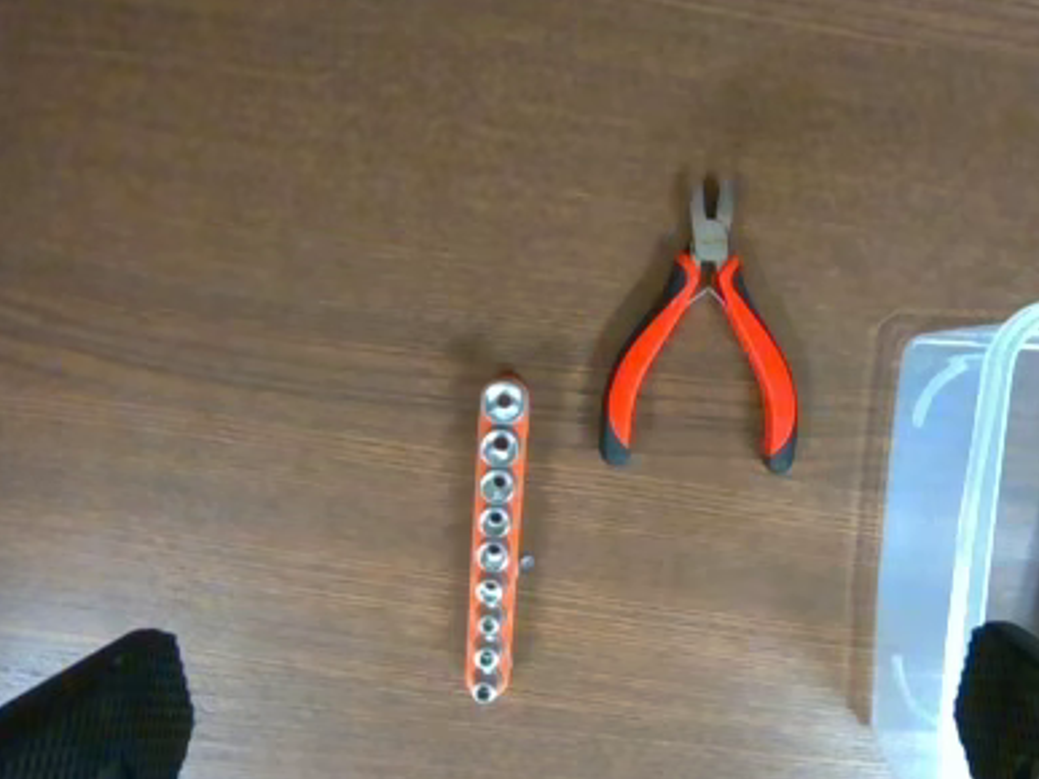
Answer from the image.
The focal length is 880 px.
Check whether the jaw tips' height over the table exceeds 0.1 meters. yes
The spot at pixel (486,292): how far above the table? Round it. Its height is 0.00 meters.
